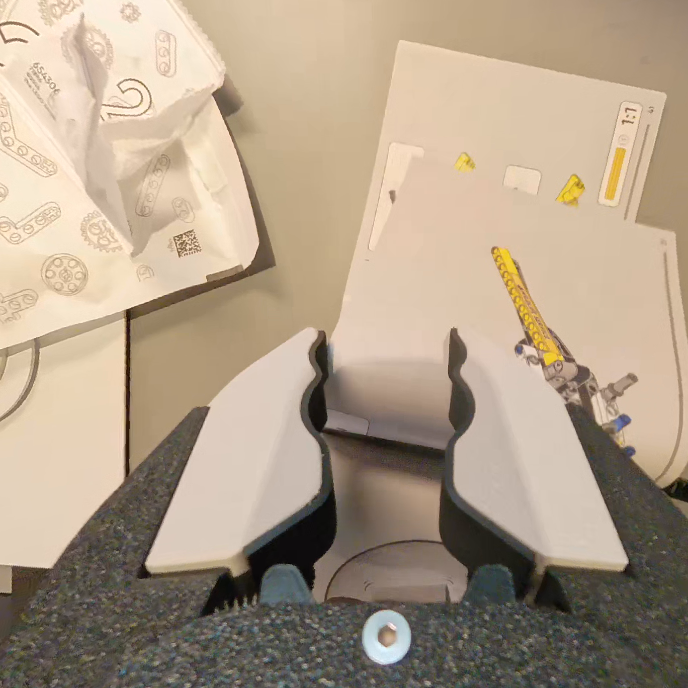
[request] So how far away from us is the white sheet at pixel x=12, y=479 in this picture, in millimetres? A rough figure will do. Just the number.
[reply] 226
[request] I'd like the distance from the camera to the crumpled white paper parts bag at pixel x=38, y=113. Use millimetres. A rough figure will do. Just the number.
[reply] 201
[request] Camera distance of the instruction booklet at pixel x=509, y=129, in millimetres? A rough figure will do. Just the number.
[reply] 184
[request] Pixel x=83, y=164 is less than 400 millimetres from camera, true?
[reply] Yes.
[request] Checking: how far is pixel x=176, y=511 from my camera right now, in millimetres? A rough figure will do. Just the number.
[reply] 72
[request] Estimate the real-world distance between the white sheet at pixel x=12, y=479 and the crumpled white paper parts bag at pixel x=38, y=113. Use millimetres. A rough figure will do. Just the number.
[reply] 176
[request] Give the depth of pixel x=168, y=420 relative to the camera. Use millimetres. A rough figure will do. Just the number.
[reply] 218
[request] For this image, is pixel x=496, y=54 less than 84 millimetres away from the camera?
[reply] No.
